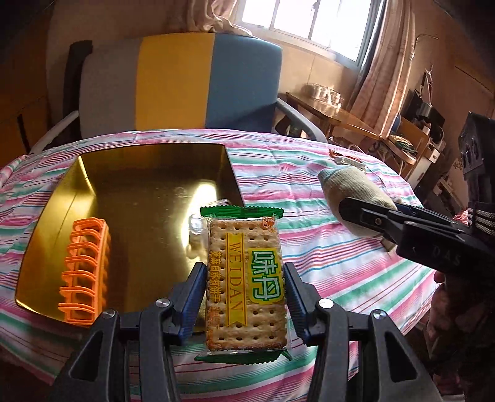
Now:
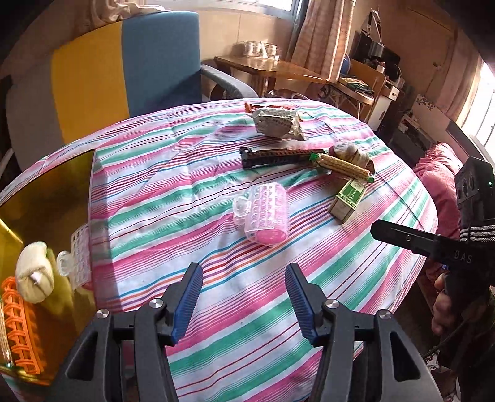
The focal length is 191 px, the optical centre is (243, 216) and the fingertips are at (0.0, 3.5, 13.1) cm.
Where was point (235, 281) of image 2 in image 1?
[327, 270]
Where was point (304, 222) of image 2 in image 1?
[367, 244]
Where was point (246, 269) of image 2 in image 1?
[334, 264]
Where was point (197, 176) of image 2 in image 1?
[298, 195]
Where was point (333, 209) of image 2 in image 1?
[383, 241]
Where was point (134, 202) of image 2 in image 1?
[252, 198]
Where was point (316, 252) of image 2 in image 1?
[373, 264]
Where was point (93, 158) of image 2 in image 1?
[222, 151]
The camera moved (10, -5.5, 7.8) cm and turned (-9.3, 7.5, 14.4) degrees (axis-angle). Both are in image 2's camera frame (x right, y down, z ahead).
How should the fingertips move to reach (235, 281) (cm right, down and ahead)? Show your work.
In image 1: (327, 270)
Lens distortion: too large to triangulate
Depth by eye ≈ 17.3 cm
Right of the camera ≈ -0.8 cm
Down from the camera ≈ 6.2 cm
Offset = (right, down, depth) - fingertips = (-0.8, 6.2, 17.3) - (0.0, 3.5, 13.1) = (-0.8, 2.7, 4.2) cm
Is that point where the fingertips would close? no
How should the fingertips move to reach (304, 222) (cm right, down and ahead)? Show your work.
In image 1: (367, 244)
Lens distortion: significant, but it mostly cancels in the depth
Corrected for the turn = (367, 244) rotated by (9.3, -7.5, -14.4) degrees = (334, 186)
Disparity in y = 186 - 222 = -36 px
Pixels from centre = 186 - 216 = -30 px
Depth = (focal length · move down - pixels from centre · move ahead) / disparity = (191 · (-5.5) - (-30) · 7.8) / (-36) = (-1050.5 - (-234)) / (-36) = -816.5 / (-36) = 22.7 cm
Right of the camera ≈ 7.5 cm
Down from the camera ≈ 0.7 cm
Offset = (right, down, depth) - fingertips = (7.5, 0.7, 22.7) - (0.0, 3.5, 13.1) = (7.5, -2.8, 9.6) cm
Is that point where the fingertips would close? no
